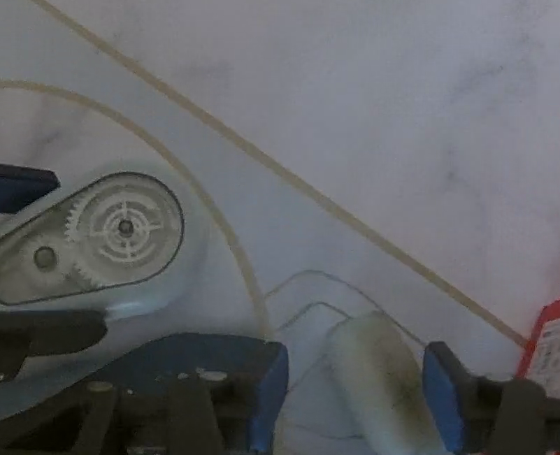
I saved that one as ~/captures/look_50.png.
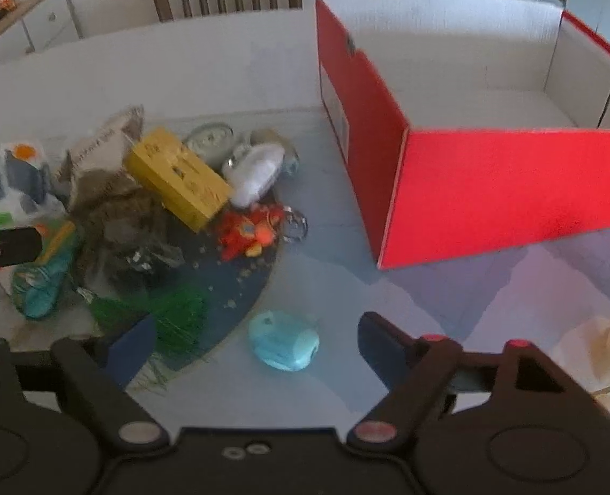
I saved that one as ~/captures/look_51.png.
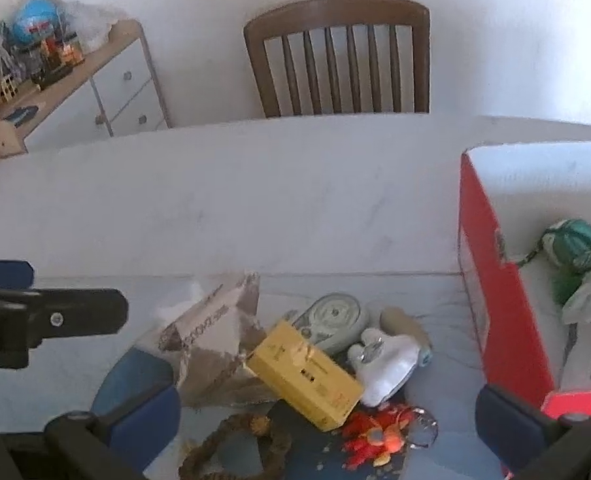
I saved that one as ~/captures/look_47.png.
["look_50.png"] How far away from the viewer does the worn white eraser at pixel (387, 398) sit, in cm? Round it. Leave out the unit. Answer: 15
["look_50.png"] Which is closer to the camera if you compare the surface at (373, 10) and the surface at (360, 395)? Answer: surface at (360, 395)
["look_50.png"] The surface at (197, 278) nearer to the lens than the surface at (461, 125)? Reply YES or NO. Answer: YES.
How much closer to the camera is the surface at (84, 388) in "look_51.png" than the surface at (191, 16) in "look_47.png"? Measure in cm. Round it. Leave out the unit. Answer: 114
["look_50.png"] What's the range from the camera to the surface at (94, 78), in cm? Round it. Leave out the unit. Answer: 20
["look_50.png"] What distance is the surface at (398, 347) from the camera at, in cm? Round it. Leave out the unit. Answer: 16
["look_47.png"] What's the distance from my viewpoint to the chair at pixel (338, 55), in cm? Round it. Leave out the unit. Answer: 118
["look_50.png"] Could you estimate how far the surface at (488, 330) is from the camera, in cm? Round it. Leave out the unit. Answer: 18
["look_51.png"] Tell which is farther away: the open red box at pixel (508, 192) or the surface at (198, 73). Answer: surface at (198, 73)
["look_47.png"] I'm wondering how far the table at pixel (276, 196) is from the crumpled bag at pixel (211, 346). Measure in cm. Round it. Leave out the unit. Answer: 24
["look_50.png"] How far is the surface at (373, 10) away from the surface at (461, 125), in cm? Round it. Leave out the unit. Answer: 7
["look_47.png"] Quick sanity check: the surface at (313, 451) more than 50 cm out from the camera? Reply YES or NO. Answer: NO.
